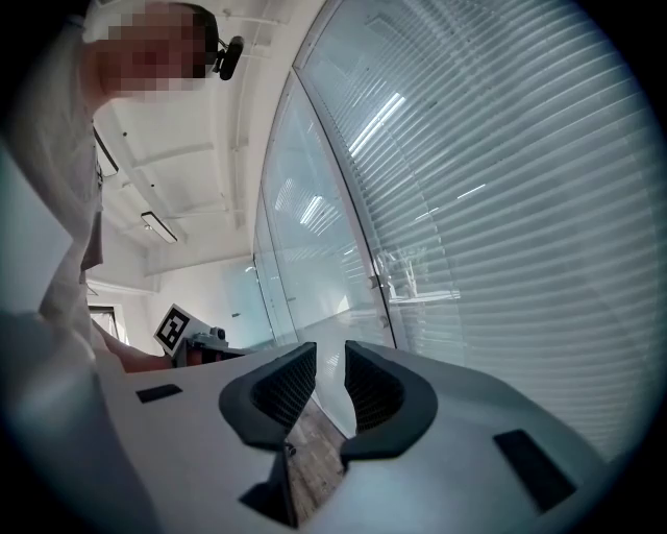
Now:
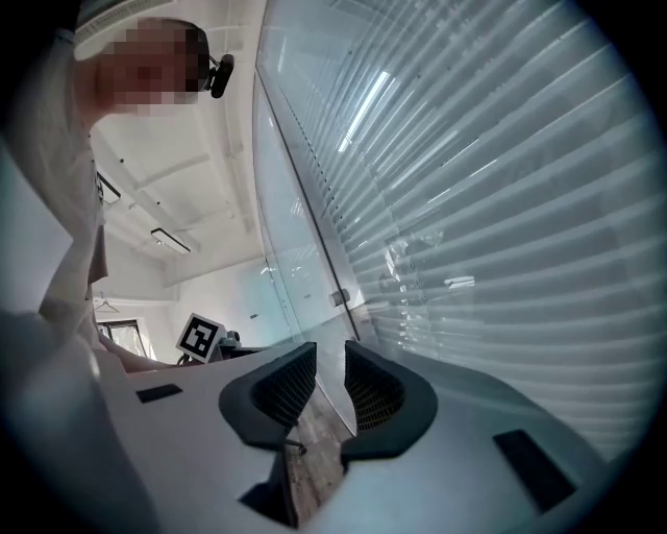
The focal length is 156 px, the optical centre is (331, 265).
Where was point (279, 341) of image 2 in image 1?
[260, 343]
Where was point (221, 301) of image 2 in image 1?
[203, 297]
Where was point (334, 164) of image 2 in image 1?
[382, 175]
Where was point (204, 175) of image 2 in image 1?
[205, 164]
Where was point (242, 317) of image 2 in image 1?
[224, 315]
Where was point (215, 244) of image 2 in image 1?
[202, 237]
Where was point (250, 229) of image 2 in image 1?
[240, 226]
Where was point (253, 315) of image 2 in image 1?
[235, 314]
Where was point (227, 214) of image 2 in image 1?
[220, 207]
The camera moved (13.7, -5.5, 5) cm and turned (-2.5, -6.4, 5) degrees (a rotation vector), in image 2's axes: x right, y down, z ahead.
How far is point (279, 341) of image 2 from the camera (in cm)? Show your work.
In image 1: (260, 343)
Lens distortion: too large to triangulate
Depth by eye ~ 388.4 cm
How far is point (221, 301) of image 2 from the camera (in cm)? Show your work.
In image 1: (203, 297)
Lens distortion: too large to triangulate
Depth by eye ~ 369.7 cm
